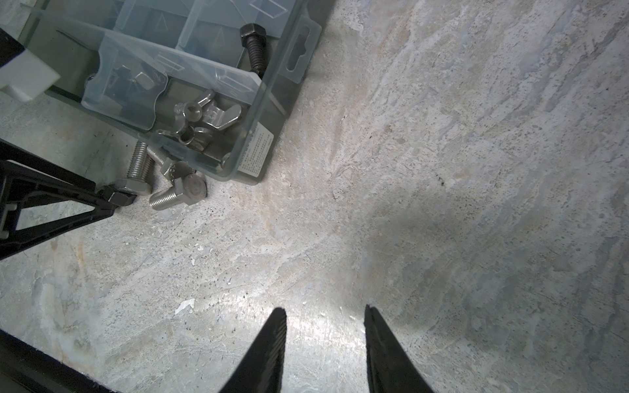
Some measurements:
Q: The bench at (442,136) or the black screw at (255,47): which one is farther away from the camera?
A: The black screw
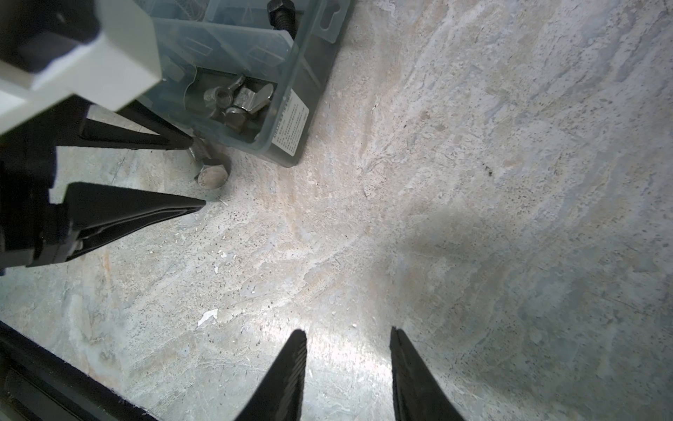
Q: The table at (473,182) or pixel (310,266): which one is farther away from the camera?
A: Pixel (310,266)
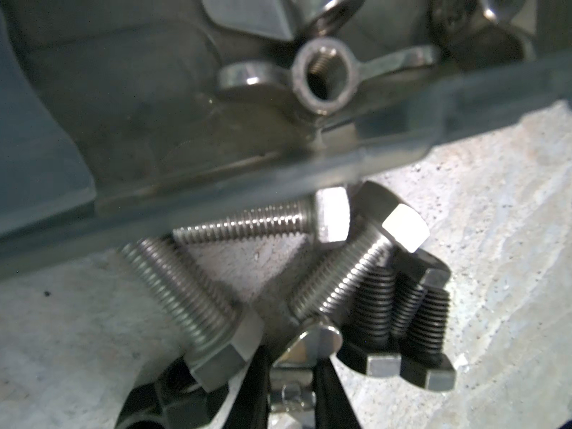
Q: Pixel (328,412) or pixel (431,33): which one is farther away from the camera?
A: Pixel (431,33)
